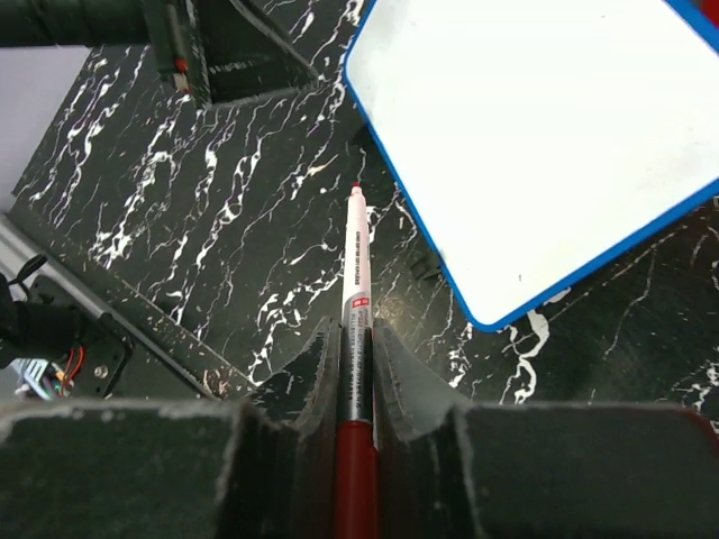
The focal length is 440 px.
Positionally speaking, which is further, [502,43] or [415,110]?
[415,110]

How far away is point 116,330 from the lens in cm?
49.5

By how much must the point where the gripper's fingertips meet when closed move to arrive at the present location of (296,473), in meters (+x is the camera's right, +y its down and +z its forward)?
(-0.006, 0.003, -0.099)

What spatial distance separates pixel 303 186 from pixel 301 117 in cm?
8.1

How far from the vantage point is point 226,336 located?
17.47 inches

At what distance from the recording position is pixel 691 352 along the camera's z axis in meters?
0.300

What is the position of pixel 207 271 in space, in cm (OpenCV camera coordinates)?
(-16.8, -0.3, 47.1)

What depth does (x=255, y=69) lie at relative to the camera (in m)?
0.280

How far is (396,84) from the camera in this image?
372mm

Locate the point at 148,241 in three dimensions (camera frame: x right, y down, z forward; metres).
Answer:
(-0.251, -0.038, 0.512)

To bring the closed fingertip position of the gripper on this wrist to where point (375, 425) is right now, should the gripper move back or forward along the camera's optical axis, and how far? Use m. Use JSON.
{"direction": "back", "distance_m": 0.042}

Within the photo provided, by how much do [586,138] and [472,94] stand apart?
0.308ft

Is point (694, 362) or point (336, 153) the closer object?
point (694, 362)

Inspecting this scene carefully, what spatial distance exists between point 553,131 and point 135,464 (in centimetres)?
28.5

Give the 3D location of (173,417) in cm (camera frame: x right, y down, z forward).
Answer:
(-1.5, 1.1, 3.4)

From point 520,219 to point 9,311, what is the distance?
0.476m

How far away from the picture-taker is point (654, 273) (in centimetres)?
31.8

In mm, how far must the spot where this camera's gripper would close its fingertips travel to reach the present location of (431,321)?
230

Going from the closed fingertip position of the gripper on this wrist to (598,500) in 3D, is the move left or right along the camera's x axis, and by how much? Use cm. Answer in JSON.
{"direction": "right", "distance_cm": 1.8}

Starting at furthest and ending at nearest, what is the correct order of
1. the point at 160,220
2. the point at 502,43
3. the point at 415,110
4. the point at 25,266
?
the point at 25,266 → the point at 160,220 → the point at 415,110 → the point at 502,43

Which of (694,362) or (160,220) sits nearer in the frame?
(694,362)

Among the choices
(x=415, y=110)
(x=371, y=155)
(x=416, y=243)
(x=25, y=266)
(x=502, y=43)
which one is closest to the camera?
(x=502, y=43)

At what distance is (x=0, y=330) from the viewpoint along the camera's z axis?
41.7 cm

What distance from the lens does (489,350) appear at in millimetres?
349

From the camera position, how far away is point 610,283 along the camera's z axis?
0.327 meters

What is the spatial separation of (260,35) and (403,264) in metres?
0.209

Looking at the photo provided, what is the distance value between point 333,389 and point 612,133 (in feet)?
0.743
